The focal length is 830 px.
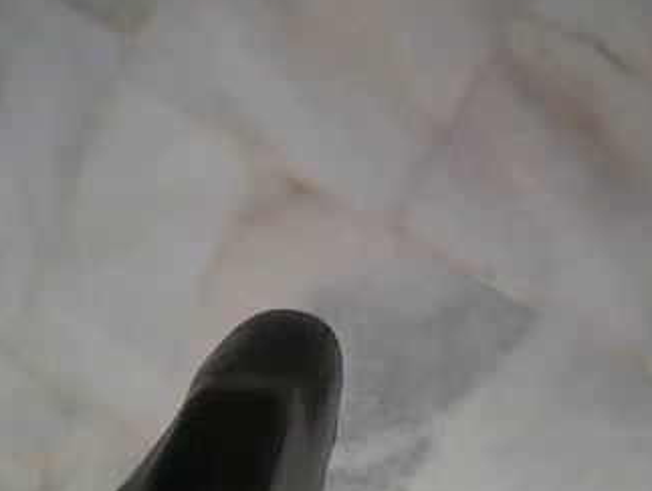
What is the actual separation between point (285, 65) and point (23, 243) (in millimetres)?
287

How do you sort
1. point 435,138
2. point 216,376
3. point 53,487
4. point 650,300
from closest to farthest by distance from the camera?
point 216,376, point 650,300, point 435,138, point 53,487

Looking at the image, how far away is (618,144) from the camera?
62.5cm

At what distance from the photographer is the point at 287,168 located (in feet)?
2.305

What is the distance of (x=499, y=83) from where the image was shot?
0.655 meters

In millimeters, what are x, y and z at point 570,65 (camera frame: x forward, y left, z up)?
(639, -194, 144)

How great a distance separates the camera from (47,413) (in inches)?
29.84

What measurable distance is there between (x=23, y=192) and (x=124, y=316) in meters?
0.152

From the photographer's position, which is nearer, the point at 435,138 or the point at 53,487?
the point at 435,138

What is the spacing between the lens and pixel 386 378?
66.8 centimetres

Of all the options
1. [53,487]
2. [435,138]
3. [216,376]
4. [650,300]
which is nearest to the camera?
[216,376]

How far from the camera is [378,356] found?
0.671m

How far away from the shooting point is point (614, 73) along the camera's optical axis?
0.628 metres

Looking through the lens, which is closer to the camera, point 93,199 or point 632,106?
point 632,106

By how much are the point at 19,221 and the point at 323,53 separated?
315 millimetres

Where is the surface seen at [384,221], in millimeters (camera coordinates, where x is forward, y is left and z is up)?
(676, -49, 20)

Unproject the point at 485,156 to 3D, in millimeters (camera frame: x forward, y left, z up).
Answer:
(655, -129, 72)

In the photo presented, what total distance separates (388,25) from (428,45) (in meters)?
0.038

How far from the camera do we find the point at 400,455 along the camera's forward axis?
0.661m

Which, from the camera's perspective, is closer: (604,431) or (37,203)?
(604,431)

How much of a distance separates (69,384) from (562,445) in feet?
1.397

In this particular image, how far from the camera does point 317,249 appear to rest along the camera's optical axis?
0.692 meters

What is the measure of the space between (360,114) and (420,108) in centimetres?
5.1
